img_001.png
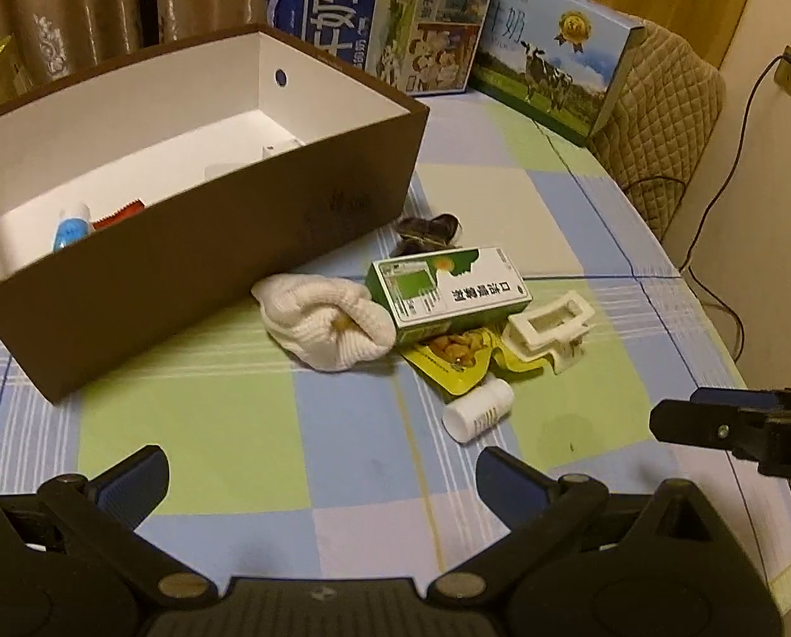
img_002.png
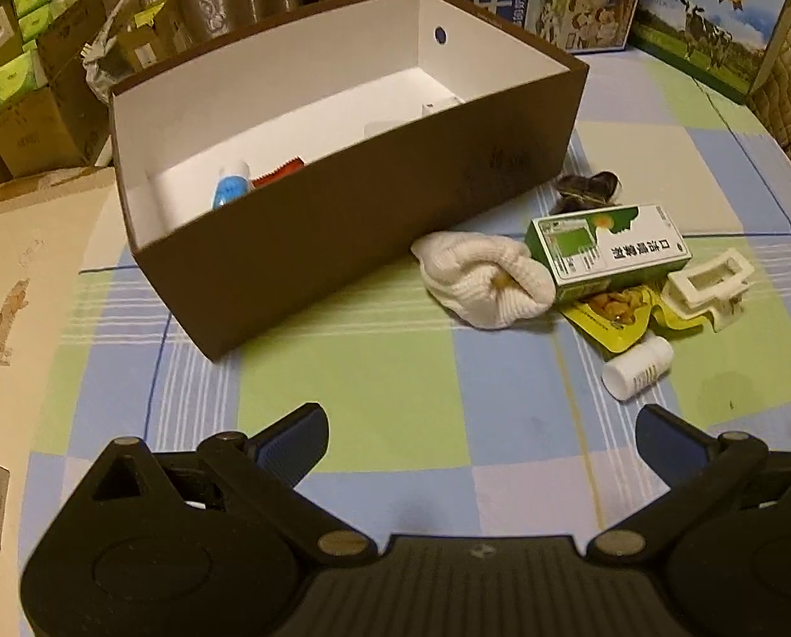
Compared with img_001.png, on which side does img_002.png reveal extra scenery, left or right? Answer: left
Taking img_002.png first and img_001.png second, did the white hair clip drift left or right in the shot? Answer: left
